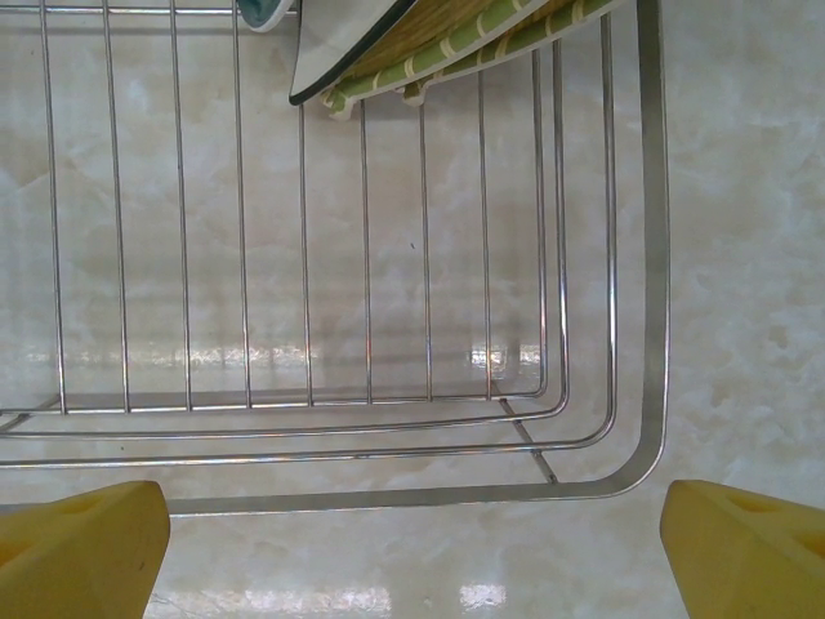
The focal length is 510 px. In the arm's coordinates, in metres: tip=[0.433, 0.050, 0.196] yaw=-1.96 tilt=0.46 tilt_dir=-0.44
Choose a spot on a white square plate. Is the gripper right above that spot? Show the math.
White square plate: at (347, 52)
Spot straight below the gripper: (404, 383)
Gap right in the picture ≈ -0.022 m
Gap up in the picture ≈ 0.139 m
Picture right, in the arm's axes = (cos(yaw), sin(yaw)) = (cos(-1.96), sin(-1.96)) = (-0.379, -0.925)
Picture up, in the arm's axes = (-sin(yaw), cos(yaw)) = (0.925, -0.379)
Move = gap right * picture right + gap up * picture up = -0.022 * (-0.379, -0.925) + 0.139 * (0.925, -0.379) = (0.137, -0.032) m
Goal = tip + move = (0.433, 0.050) + (0.137, -0.032) = (0.570, 0.018) m
Length of the move = sqrt(0.137^2 + (-0.032)^2) = 0.141 m
Lined up (within 0.02 m)? 0.141 >= 0.02, so no
